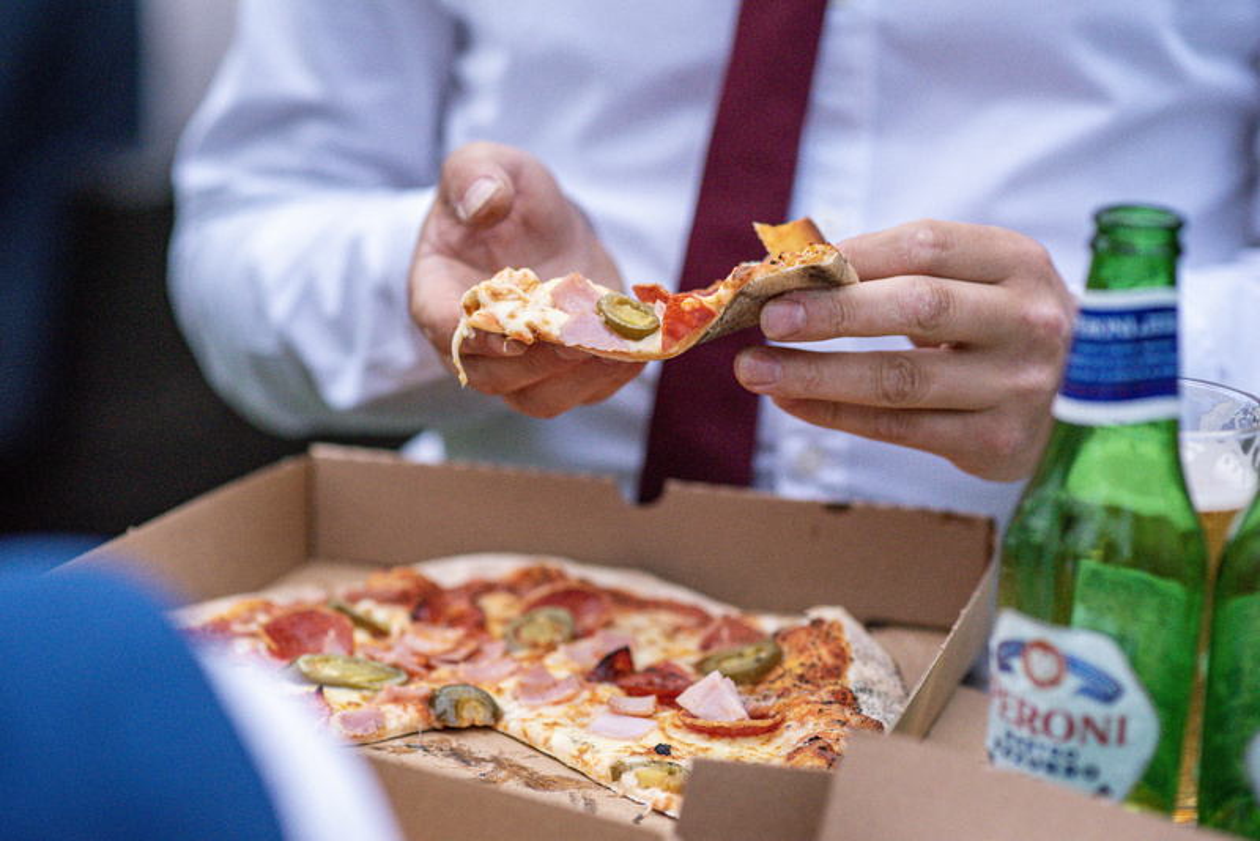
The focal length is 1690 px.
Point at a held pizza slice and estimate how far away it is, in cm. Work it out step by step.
Location: (652, 301)
Endpoints: (457, 333), (851, 270)
Span in pixels = √((851 - 457)² + (333 - 270)²) = 399 px
Real span ≈ 15.6 cm
Distance = focal length · real span / span in pixels = 1690 · 15.6 / 399 = 66.1 cm
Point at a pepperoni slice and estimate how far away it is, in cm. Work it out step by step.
Location: (731, 725)
Endpoints: (679, 723), (780, 725)
Span in pixels = √((780 - 679)² + (725 - 723)²) = 101 px
Real span ≈ 4.0 cm
Distance = focal length · real span / span in pixels = 1690 · 4.0 / 101 = 66.9 cm
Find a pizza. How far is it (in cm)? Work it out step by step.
Location: (564, 668)
Endpoints: (180, 618), (904, 700)
Span in pixels = √((904 - 180)² + (700 - 618)²) = 729 px
Real span ≈ 32.0 cm
Distance = focal length · real span / span in pixels = 1690 · 32.0 / 729 = 74.2 cm
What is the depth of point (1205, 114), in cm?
85.1
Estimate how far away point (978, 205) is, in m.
0.860
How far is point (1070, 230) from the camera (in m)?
0.863
